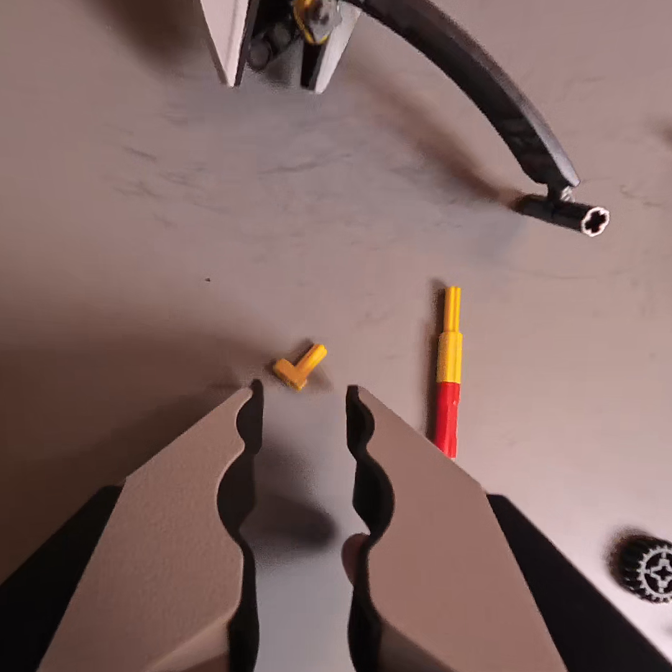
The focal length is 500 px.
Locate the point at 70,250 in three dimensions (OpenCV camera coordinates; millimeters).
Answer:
(-84, -23, 161)

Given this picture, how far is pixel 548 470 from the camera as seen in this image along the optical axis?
16.5 centimetres

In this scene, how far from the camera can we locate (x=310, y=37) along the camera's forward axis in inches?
6.05

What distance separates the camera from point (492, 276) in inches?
7.04

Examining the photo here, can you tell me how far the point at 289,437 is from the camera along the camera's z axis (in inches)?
6.15

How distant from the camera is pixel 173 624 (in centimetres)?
6.1

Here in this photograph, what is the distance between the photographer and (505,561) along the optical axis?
0.075m

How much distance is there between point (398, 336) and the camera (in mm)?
169

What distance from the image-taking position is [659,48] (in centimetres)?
20.7

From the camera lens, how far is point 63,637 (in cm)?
5.8
